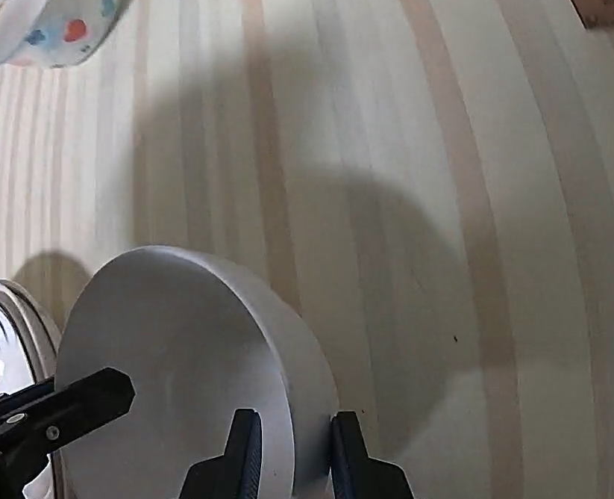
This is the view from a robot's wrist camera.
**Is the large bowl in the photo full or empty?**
The large bowl looks empty.

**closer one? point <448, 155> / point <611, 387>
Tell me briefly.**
Comparing point <448, 155> with point <611, 387>, the nearer to the camera is point <611, 387>.

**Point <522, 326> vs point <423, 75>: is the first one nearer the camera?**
Yes.

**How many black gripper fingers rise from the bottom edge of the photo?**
Two

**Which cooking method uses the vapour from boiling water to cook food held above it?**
That method is called steaming.

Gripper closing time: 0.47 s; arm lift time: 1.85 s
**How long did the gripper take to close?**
The gripper took 0.47 s to close.

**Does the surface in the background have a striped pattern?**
Yes, it does

